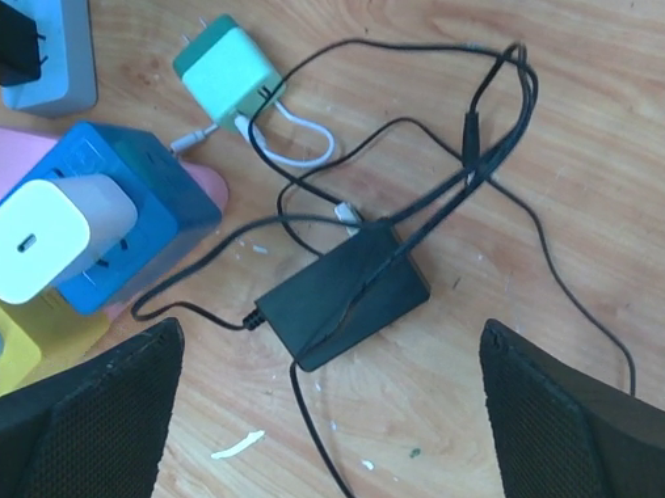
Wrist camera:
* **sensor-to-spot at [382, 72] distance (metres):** 0.293
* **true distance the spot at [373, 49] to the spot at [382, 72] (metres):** 0.014
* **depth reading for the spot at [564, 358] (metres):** 0.264
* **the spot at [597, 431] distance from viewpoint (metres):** 0.076
